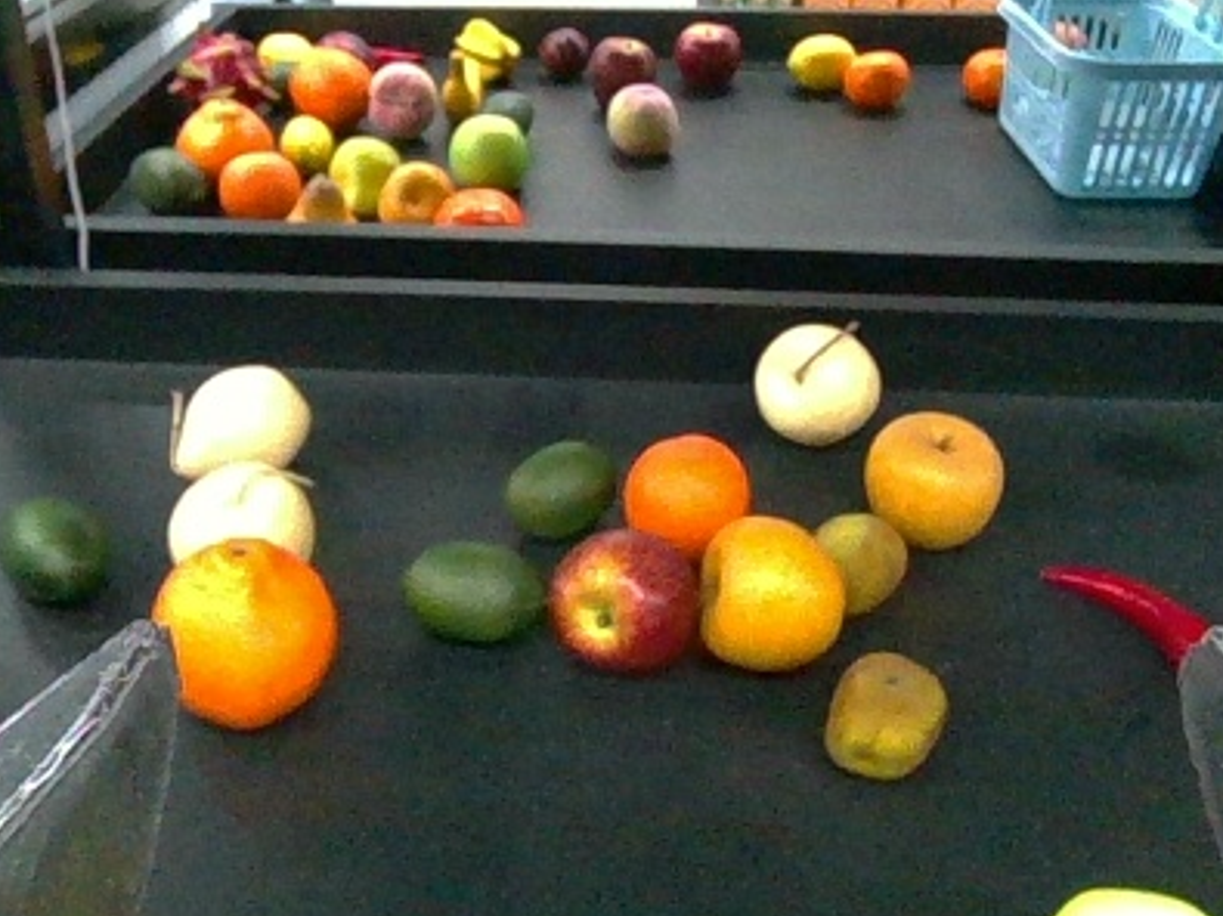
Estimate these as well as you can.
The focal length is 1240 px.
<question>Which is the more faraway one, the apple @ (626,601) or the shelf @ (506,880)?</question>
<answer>The apple lies farther out.</answer>
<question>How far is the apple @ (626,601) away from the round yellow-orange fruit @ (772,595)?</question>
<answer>8.0 centimetres</answer>
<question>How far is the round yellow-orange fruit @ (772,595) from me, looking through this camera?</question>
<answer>Roughly 67.6 centimetres from the viewpoint.</answer>
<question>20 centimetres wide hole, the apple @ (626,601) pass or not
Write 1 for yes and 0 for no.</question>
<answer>1</answer>
